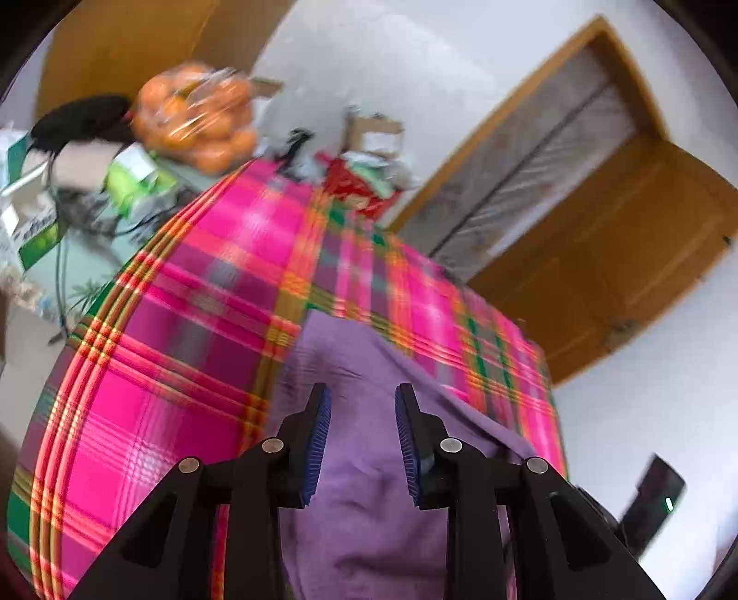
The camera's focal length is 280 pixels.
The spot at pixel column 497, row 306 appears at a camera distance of 164 centimetres.
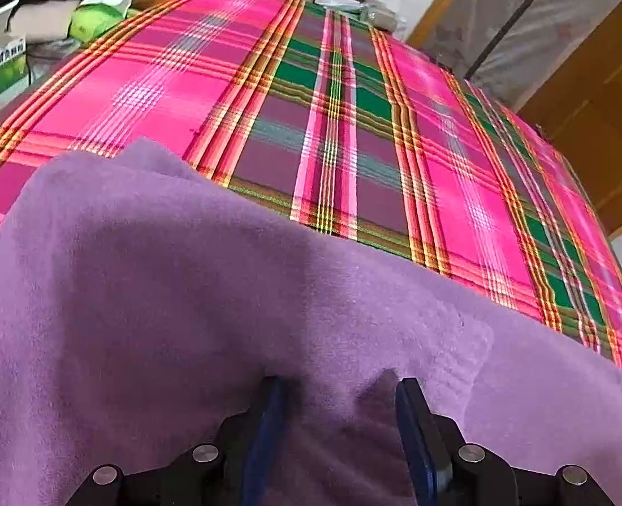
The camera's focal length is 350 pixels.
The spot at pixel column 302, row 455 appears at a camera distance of 10 centimetres.
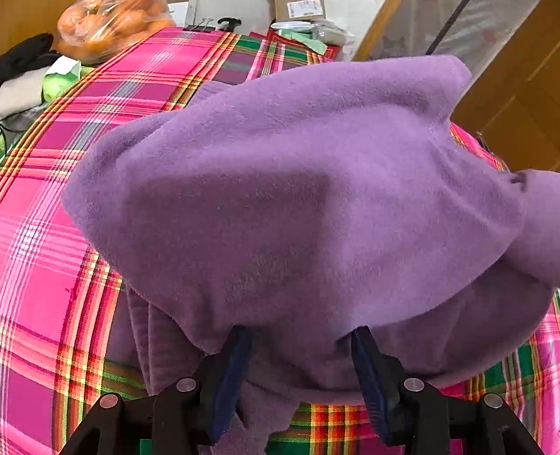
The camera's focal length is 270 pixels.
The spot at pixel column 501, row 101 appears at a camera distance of 102 centimetres.
